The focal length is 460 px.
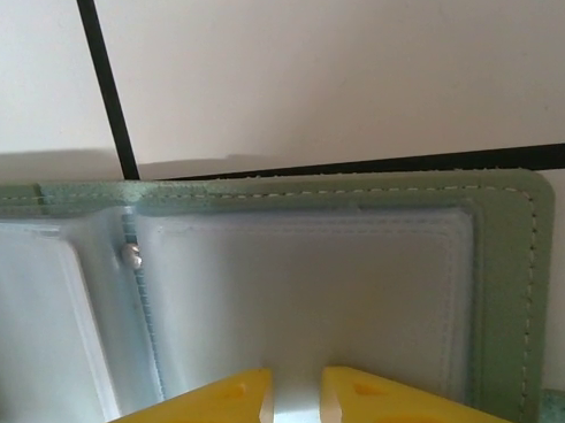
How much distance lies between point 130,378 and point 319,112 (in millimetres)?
69

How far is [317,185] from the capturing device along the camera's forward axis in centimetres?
8.1

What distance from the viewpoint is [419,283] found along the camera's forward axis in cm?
7.9

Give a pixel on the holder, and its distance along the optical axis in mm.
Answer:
(504, 286), 76 mm

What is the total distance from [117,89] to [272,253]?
0.04 metres

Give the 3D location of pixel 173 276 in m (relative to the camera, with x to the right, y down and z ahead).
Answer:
(-0.021, 0.013, 0.088)

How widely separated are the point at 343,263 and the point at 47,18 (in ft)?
0.24

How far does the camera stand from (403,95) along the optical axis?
0.239 feet

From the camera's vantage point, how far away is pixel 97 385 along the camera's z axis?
0.321 feet

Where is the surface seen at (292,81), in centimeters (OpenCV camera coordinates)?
(0.2, -2.2, 7.8)

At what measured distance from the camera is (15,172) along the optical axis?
0.347 feet

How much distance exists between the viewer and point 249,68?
80 millimetres

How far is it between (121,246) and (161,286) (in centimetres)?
1.3

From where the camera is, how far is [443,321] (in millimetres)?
80

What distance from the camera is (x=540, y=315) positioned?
76 mm
